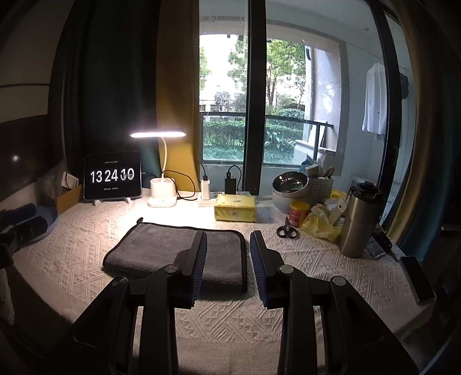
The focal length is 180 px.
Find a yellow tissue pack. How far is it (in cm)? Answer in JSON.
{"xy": [231, 207], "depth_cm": 49.4}
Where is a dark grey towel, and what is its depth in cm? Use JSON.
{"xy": [149, 246], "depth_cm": 36.5}
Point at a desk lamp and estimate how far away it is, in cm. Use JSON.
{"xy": [162, 188], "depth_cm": 59.3}
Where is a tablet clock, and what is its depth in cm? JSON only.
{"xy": [112, 175], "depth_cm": 57.0}
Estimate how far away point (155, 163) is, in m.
0.63
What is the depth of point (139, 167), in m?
0.61
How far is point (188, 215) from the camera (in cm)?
53.1
